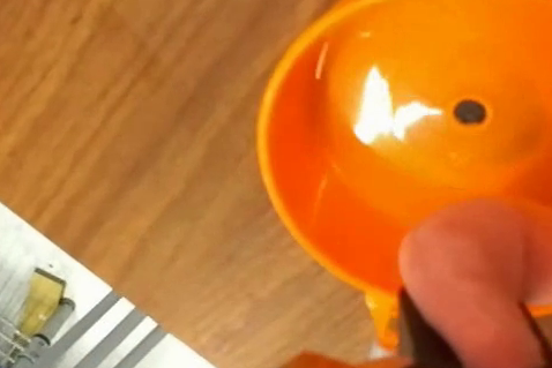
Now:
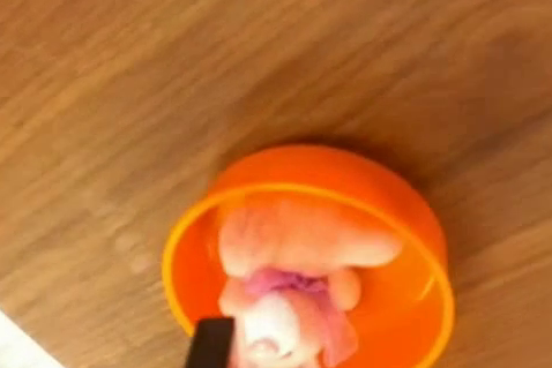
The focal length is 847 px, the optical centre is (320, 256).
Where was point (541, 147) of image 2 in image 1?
out of view
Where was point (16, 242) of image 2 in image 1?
[102, 183]
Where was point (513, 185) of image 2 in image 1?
out of view
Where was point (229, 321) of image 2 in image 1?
moved
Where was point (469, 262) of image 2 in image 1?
out of view
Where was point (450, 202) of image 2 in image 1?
out of view
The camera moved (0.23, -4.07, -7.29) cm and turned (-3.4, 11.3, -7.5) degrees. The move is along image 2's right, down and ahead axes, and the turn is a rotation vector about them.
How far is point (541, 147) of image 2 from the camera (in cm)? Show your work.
Same point in image 1: out of view, so can't triangulate
Depth by eye ≈ 24.6 cm
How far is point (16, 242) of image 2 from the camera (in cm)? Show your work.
Same point in image 1: (102, 183)
Lens distortion: small
Without the rotation = (102, 183) rotated by (3.4, -11.3, 7.5) degrees = (-74, 83)
Shift in y = 83 - 242 = -159 px
Pixels from centre = 83 - 256 = -173 px
Depth = (focal length × move down - pixels from centre × move ahead) / shift = (847 × (-4.07) - (-173) × (-7.29)) / (-159) = (-3447.29 - 1261.17) / (-159) = -4708.46 / (-159) = 29.6 cm
